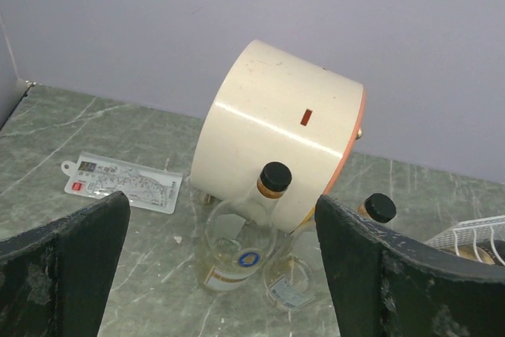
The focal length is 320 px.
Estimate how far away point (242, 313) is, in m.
0.456
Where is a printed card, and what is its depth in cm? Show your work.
Location: (122, 180)
Endpoints: (61, 169), (178, 193)
Span in pixels = √((178 − 61)² + (193 − 169)²) = 119 px
Physical span ≈ 19.3 cm
Depth = focal length × physical span ÷ span in pixels = 320 × 19.3 ÷ 119 = 51.9 cm
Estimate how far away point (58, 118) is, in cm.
57.8
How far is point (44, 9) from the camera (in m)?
0.519
